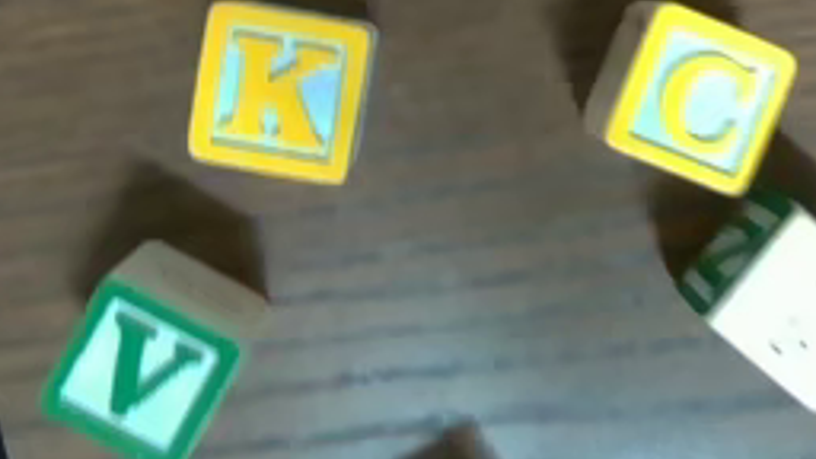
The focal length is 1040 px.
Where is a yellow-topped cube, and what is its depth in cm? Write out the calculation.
Position in the image: (696, 81)
Endpoints: (659, 168), (720, 24)
Size in the image = √((720 - 659)² + (168 - 24)²) = 156 px
Actual size ≈ 3.0 cm
Distance from the camera = focal length × actual size / size in the image = 1040 × 3.0 / 156 = 20.0 cm
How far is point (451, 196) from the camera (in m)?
0.228
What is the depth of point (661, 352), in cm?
23.3
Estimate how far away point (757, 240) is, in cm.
20.8
